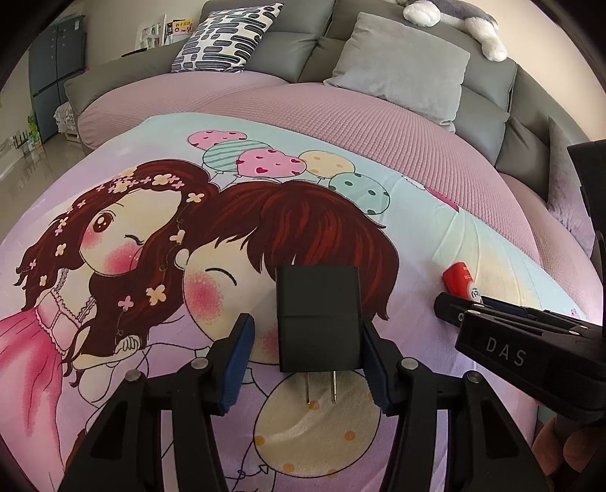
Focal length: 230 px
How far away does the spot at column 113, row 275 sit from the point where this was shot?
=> 11.3 centimeters.
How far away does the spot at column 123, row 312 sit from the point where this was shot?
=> 10.4 centimeters.
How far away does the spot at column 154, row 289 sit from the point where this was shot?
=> 11.6 centimeters.
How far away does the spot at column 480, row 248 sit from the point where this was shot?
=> 18.8 centimeters.
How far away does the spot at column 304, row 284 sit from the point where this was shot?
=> 10.5 centimeters.
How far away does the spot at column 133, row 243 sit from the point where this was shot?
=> 12.7 centimeters.
